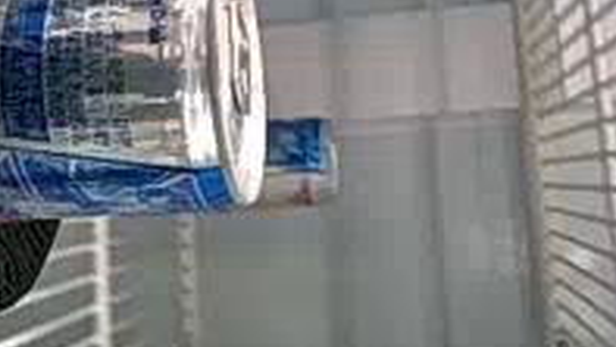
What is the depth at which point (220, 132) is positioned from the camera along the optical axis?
125 mm

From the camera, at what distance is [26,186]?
0.130m

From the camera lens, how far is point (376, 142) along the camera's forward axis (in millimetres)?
553

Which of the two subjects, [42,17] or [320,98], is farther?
[320,98]

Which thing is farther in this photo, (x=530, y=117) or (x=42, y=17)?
(x=530, y=117)

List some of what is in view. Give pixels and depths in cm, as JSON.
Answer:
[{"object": "silver-and-blue can", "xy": [120, 54], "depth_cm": 12.2}]

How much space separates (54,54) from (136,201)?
1.29 inches

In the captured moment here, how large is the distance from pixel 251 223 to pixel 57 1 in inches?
17.59

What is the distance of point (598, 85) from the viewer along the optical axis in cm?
34.3

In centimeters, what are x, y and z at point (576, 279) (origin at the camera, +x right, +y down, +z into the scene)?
(19.6, 7.6, 51.2)

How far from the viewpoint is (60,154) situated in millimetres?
127

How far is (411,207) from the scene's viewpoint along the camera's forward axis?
549 mm

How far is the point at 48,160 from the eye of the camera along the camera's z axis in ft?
0.419

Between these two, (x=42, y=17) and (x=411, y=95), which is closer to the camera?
(x=42, y=17)

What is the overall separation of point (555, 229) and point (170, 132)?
436mm

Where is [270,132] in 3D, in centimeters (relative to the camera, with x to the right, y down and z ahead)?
(-2.2, -2.4, 38.8)

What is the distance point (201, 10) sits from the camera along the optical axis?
0.123 meters
